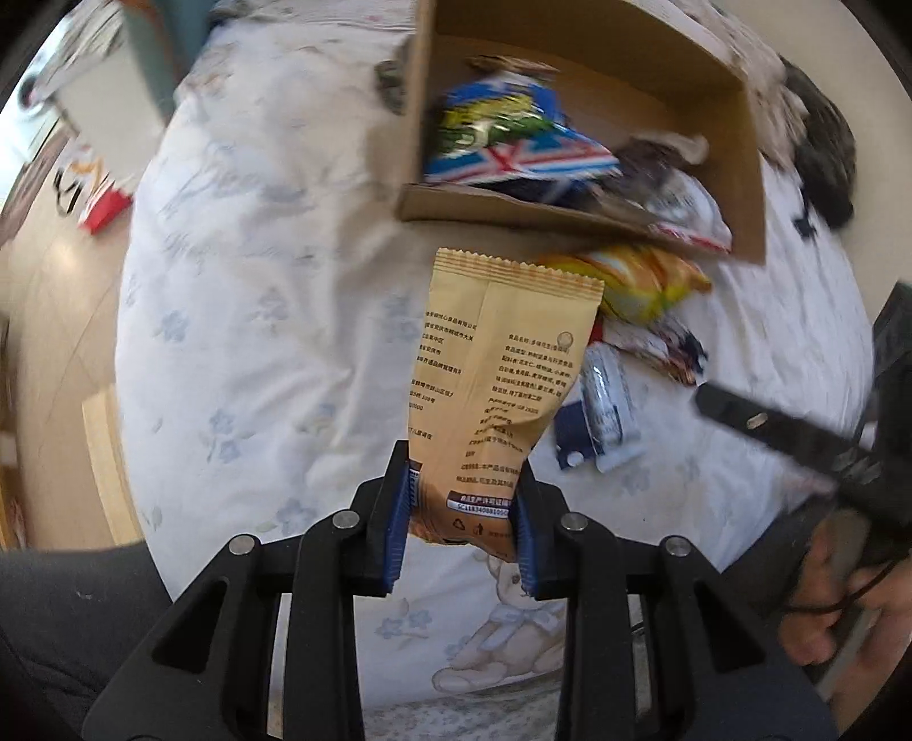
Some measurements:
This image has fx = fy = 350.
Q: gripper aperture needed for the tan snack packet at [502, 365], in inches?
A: 1.6 in
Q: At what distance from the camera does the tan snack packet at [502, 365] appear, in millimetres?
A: 95 mm
